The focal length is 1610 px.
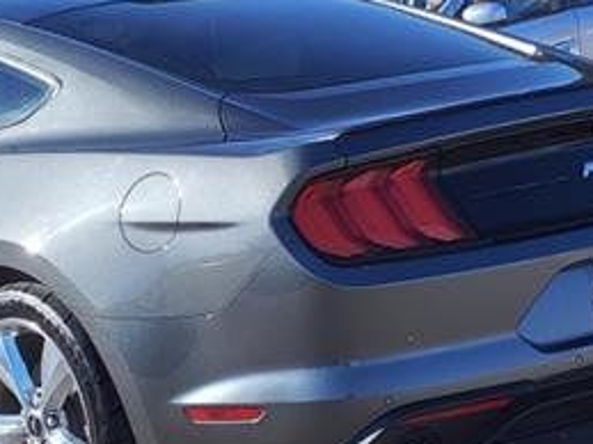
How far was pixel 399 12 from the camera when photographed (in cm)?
530

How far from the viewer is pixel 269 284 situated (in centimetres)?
383

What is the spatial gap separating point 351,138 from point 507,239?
472 mm

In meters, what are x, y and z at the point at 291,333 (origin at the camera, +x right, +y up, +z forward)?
(-0.01, -0.26, 3.84)

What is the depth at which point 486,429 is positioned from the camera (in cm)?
394

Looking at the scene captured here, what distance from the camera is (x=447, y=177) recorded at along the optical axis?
13.2 ft

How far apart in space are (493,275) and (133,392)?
0.95 meters

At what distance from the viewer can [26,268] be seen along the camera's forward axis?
428 centimetres

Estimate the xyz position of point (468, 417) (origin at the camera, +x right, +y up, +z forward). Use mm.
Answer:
(415, -474, 3908)

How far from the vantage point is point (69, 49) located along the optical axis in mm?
4629

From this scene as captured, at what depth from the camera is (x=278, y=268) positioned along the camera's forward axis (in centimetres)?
382

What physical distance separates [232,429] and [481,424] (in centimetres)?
61

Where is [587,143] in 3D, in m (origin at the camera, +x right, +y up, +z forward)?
(0.76, 0.21, 4.29)

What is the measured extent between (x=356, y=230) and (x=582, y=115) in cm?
76

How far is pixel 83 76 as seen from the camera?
4492 millimetres

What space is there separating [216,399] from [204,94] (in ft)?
2.79

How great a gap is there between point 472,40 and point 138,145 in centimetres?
136

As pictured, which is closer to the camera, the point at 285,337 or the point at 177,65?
the point at 285,337

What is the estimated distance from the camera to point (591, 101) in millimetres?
4304
